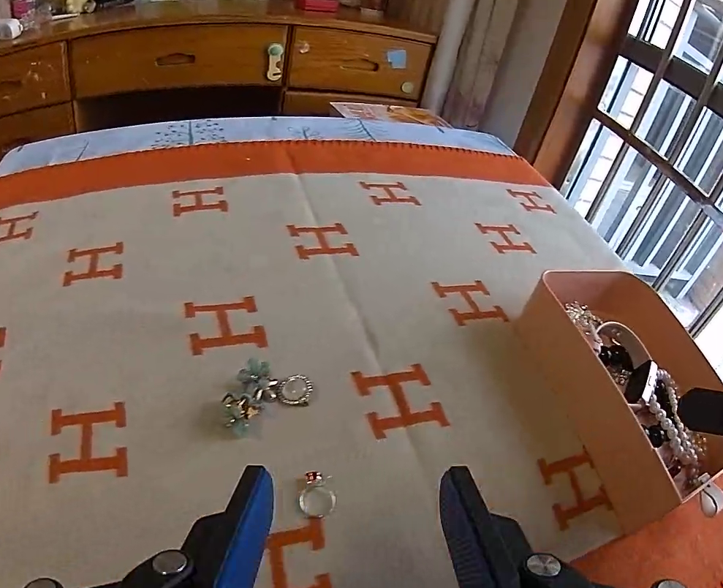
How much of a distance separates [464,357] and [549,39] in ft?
2.825

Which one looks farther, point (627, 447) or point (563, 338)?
point (563, 338)

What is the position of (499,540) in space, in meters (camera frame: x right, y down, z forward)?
(0.029, 0.049, 0.079)

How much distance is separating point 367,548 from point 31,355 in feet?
0.736

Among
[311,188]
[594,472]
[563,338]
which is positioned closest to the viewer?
[594,472]

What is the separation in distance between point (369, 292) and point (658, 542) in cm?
25.4

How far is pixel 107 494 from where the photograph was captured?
0.568 ft

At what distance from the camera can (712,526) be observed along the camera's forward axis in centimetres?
21.0

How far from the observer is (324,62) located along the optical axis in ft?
3.068

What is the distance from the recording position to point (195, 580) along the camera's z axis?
67mm

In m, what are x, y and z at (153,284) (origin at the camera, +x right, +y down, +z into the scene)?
(-0.138, -0.010, 0.279)

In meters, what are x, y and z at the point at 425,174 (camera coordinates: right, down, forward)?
(0.068, -0.128, 0.464)

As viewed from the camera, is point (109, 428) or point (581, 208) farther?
point (581, 208)

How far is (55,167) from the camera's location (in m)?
0.379

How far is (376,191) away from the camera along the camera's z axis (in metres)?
0.414

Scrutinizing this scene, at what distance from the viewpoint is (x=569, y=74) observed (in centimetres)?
77.6

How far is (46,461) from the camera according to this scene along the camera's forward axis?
0.176 m

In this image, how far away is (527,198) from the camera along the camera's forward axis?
0.479 m

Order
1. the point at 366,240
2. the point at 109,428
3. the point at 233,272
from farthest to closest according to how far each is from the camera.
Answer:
the point at 366,240, the point at 233,272, the point at 109,428

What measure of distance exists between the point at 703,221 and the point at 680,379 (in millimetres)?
497

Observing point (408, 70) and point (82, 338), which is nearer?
point (82, 338)

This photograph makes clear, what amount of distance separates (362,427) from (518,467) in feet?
0.300

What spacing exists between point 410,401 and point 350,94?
0.934 meters
